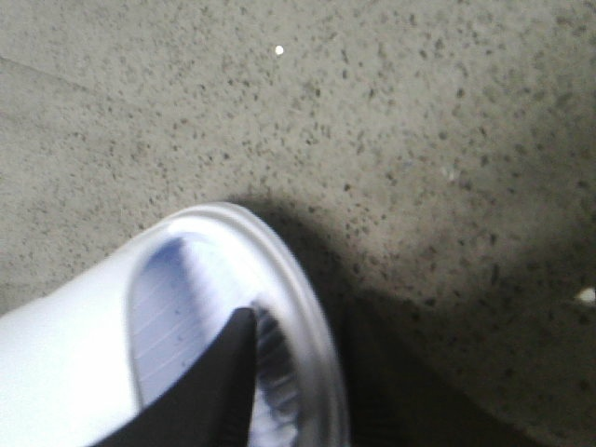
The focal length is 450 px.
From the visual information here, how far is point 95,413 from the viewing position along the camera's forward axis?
0.12 meters

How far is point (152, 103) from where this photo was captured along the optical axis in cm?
20.3

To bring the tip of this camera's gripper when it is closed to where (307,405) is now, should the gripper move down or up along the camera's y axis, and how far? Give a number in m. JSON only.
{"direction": "down", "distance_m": 0.020}

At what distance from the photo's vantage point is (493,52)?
0.12 m

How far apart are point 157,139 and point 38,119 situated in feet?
0.40

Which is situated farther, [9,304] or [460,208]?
[9,304]

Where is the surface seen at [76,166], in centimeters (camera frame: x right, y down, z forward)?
(-11.6, -2.4, 23.6)

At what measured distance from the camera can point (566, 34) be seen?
10.6 centimetres

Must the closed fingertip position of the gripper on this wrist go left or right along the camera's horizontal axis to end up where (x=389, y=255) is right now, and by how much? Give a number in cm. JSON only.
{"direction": "right", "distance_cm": 2.3}

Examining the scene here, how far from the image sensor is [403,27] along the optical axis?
132 mm

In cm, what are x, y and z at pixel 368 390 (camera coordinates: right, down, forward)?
(1.3, 3.4, 8.8)

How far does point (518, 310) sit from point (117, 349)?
0.10 meters

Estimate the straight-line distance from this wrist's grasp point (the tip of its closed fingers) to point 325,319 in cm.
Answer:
1.6

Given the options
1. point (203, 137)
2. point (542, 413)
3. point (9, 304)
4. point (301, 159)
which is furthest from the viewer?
point (9, 304)

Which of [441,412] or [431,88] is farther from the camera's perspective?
[431,88]

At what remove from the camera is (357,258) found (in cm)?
13.0

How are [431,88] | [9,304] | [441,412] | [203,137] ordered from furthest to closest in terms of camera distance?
[9,304]
[203,137]
[431,88]
[441,412]

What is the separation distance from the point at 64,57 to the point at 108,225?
0.12 metres

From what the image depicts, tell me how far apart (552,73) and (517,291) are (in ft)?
0.17

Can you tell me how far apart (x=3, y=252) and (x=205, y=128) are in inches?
7.15

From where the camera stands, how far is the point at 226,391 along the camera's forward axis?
3.01 inches

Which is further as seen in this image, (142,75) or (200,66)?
(142,75)

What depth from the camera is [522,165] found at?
0.11 metres

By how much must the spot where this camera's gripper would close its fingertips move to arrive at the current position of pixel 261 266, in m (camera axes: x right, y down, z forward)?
(-0.013, -0.016, 0.022)

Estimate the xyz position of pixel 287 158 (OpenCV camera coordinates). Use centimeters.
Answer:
(-0.5, -1.8, 15.1)

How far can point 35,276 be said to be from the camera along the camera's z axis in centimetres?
24.8

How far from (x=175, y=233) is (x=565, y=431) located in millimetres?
129
